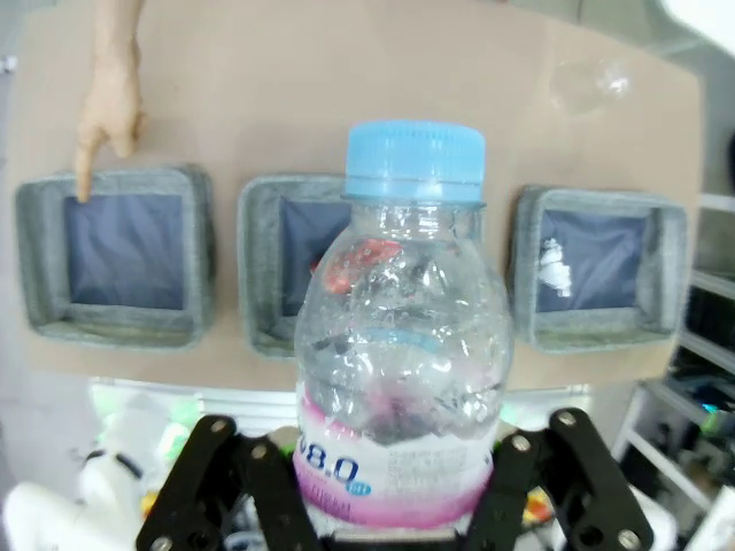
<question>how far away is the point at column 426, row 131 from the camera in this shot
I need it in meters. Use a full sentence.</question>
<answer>The distance from the camera to the point at column 426, row 131 is 0.087m.</answer>
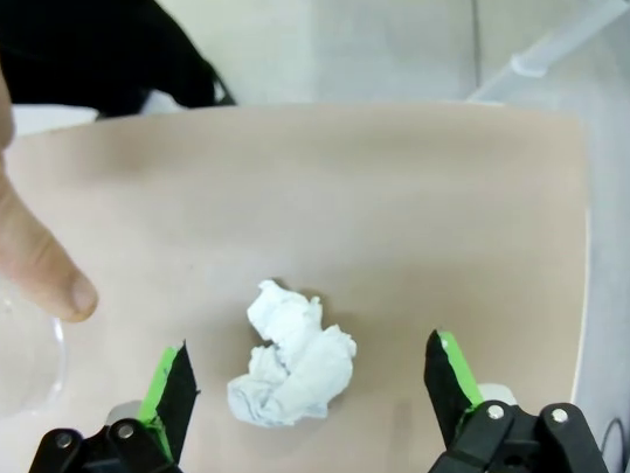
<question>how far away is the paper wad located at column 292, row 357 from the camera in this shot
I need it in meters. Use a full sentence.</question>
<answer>The distance from the camera to the paper wad located at column 292, row 357 is 0.157m.</answer>
